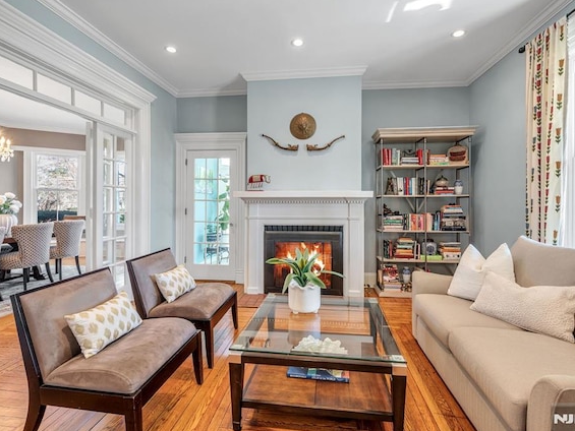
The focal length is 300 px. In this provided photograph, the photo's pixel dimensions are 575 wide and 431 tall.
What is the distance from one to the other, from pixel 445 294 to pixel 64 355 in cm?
253

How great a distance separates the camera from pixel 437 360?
2001mm

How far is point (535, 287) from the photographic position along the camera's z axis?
5.75 ft

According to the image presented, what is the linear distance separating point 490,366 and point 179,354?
5.07ft

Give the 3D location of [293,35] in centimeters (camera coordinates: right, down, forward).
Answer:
(6, -176, 288)

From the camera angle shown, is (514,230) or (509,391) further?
(514,230)

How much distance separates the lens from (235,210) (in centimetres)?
432

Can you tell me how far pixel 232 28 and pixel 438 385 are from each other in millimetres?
3346

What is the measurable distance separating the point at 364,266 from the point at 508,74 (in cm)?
273

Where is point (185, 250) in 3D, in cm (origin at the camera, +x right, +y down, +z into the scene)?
(-151, 52, 443)

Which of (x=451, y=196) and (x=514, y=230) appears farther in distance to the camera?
(x=451, y=196)

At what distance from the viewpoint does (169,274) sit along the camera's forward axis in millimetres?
2279

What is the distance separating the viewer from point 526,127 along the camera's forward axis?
2.73 meters

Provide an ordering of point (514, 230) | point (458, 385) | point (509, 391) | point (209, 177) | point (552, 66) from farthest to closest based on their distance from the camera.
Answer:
point (209, 177)
point (514, 230)
point (552, 66)
point (458, 385)
point (509, 391)

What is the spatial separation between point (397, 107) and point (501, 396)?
369cm

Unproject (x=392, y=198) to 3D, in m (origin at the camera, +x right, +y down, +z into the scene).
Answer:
(1.44, -0.23, 4.04)

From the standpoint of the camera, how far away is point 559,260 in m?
1.79

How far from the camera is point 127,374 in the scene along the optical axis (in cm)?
130

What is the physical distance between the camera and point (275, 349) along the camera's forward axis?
5.08ft

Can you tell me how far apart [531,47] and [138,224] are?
4405 millimetres

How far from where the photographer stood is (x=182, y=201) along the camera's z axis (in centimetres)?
439

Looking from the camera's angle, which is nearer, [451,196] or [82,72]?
[82,72]

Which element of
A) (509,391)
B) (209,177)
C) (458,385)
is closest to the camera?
(509,391)
